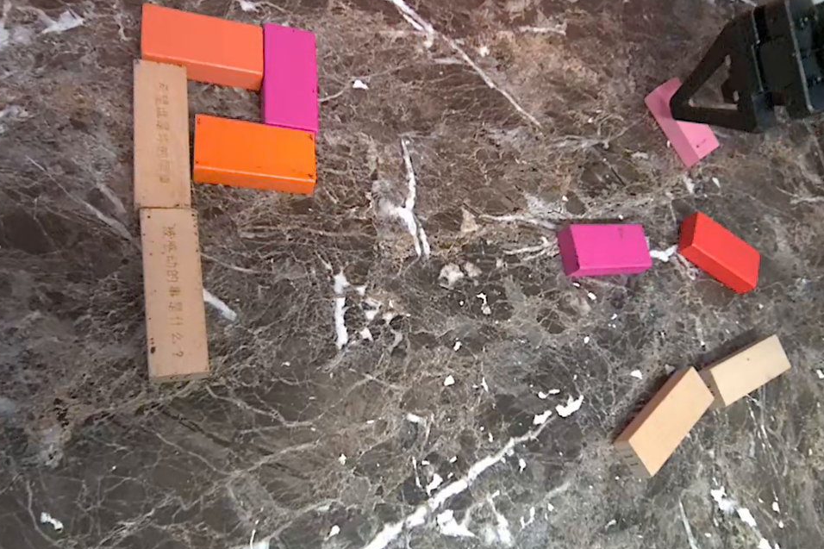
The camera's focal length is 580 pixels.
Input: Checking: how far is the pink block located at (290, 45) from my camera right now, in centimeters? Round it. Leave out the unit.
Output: 32
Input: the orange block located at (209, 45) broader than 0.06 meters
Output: no
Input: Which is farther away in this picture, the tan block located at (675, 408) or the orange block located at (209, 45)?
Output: tan block
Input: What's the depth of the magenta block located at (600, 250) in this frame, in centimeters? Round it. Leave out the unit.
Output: 37
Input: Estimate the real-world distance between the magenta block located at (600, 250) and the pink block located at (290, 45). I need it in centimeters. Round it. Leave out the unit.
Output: 22
